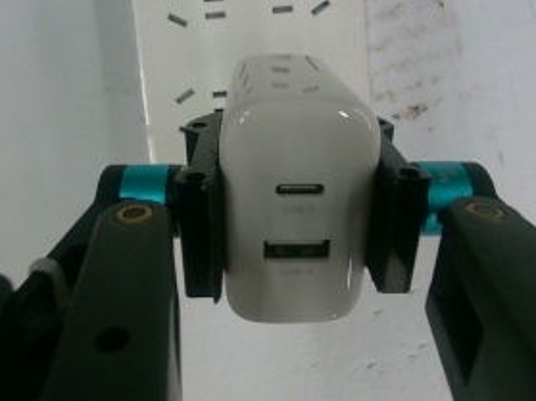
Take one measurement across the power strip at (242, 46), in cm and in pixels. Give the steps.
Real span ≈ 8.5 cm
Endpoints: (140, 52), (364, 39)
Span in pixels = √((364 − 140)² + (52 − 39)²) = 224 px
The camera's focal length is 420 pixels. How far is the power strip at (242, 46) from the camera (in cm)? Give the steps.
Depth = focal length × real span / span in pixels = 420 × 8.5 / 224 = 15.9 cm
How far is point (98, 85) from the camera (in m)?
0.19
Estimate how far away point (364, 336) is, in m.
0.20
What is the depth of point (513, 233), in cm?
6.5
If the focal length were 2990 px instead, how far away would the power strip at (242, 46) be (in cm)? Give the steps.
Depth = focal length × real span / span in pixels = 2990 × 8.5 / 224 = 113.5 cm
